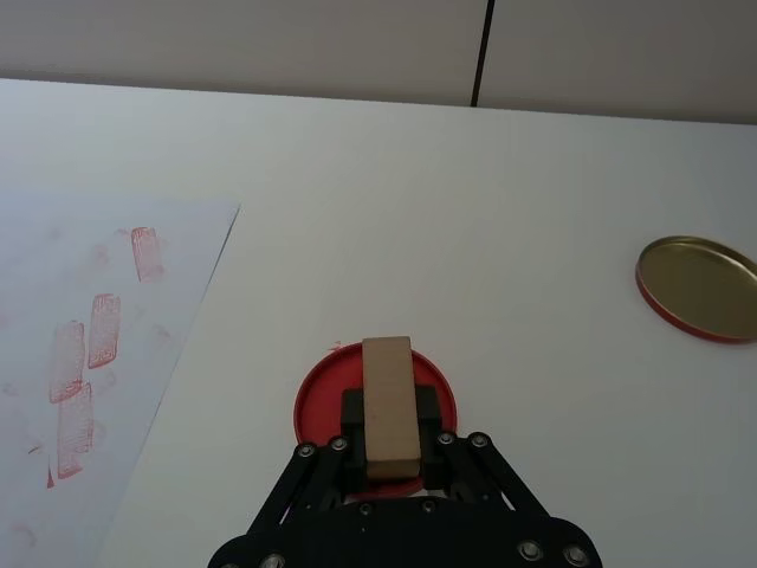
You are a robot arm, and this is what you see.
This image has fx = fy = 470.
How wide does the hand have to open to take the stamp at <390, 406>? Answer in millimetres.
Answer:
I'd estimate 18 millimetres.
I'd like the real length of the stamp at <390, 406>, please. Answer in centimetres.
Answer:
It comes to about 5 centimetres.
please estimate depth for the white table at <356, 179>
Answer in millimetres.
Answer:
Its depth is about 279 millimetres.
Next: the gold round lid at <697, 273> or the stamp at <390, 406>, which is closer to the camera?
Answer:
It's the stamp.
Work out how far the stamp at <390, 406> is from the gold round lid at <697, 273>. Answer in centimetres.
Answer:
It comes to 18 centimetres.
